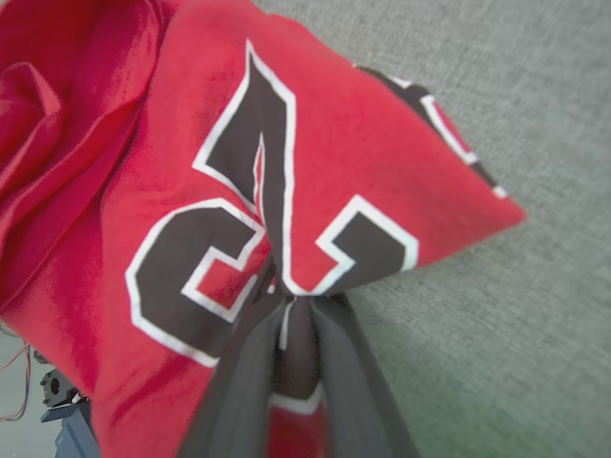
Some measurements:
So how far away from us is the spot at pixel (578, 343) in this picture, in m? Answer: 0.076
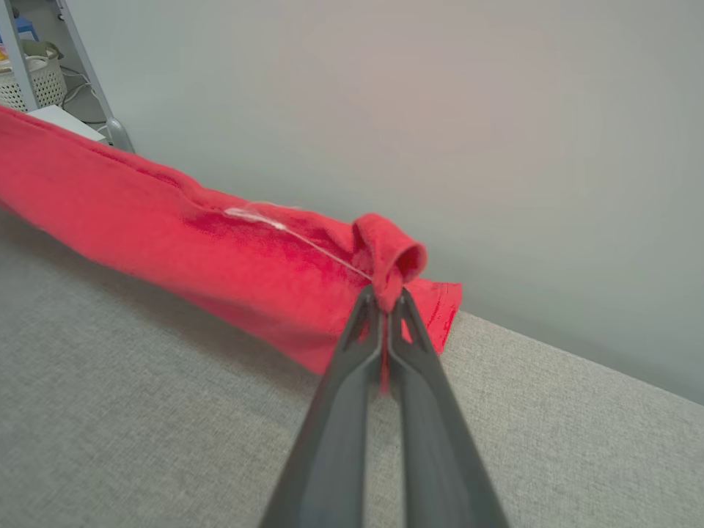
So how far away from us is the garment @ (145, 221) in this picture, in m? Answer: 0.201
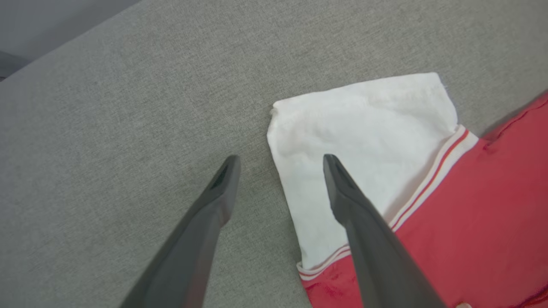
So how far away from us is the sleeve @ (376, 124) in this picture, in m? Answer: 0.153
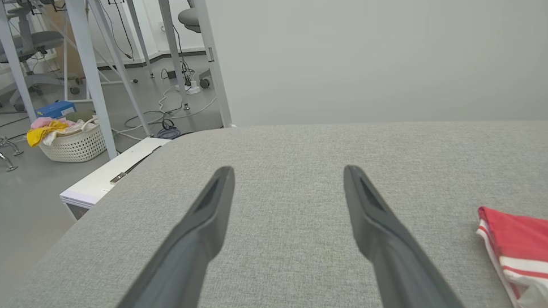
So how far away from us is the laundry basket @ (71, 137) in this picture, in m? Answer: 1.174
